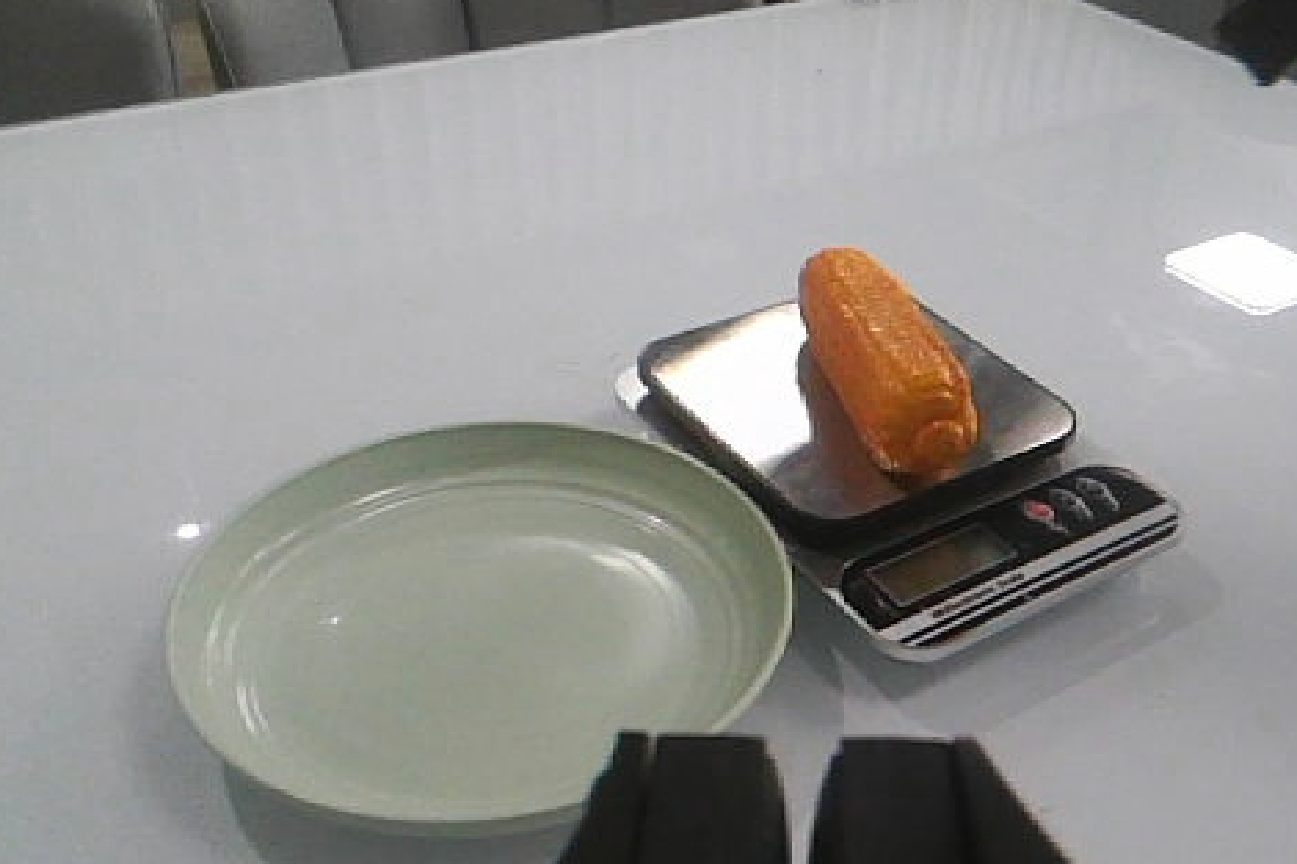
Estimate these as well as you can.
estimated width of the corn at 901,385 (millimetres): 44
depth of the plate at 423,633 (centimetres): 45.7
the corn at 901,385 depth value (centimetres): 47.2
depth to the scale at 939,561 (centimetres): 47.7
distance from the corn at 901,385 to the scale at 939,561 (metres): 0.064
